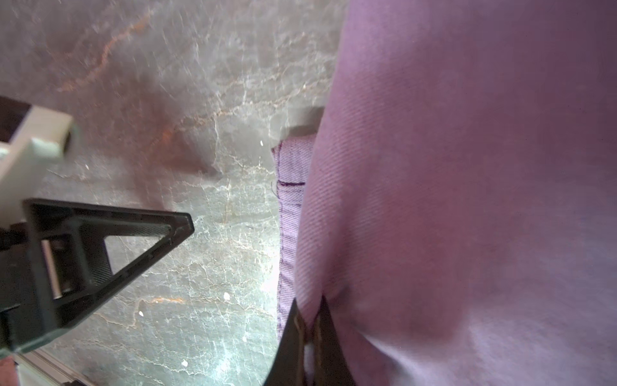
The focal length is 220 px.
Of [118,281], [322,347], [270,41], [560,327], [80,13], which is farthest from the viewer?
[80,13]

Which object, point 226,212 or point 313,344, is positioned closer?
point 313,344

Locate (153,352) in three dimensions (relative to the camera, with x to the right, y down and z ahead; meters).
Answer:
(-0.193, 0.194, 0.275)

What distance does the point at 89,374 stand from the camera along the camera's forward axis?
1.116 ft

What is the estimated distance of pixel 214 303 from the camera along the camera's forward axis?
226 mm

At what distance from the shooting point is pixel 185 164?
213 mm

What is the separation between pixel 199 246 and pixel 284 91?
16.5 centimetres

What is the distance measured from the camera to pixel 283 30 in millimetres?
162

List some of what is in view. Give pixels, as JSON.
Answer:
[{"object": "purple cloth", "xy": [468, 166]}]

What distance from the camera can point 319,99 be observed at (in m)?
0.160

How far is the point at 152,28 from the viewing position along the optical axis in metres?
0.204

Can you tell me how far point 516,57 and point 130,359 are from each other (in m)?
0.482

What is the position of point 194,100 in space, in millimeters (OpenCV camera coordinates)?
(-101, -76, 199)

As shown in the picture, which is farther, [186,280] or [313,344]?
[186,280]

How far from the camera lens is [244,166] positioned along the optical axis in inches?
7.48

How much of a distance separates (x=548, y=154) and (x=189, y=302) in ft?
1.026

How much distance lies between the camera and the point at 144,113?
0.223m

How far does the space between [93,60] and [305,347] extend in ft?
1.116
